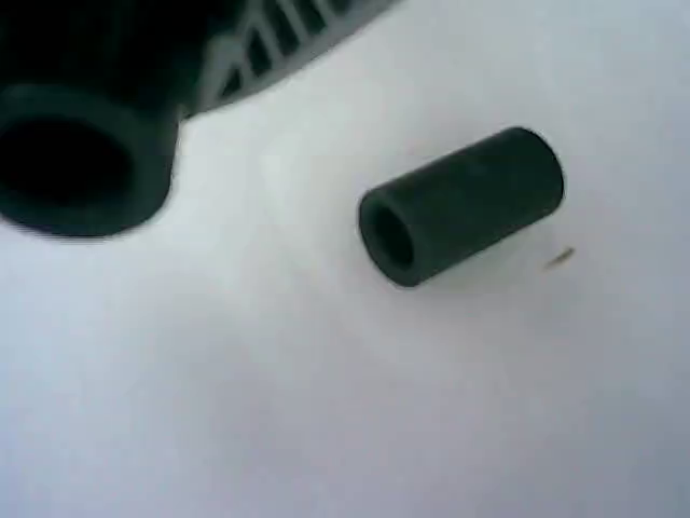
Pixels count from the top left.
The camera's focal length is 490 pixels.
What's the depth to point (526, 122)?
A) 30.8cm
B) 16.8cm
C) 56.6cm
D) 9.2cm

B

